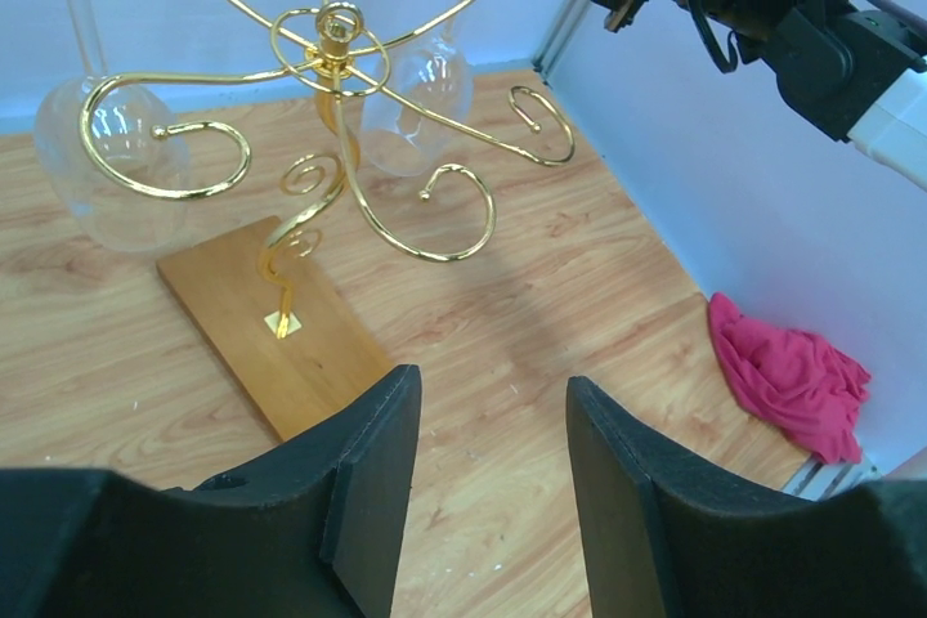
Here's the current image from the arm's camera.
range to the gold rack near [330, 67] from gripper tips: 20 centimetres
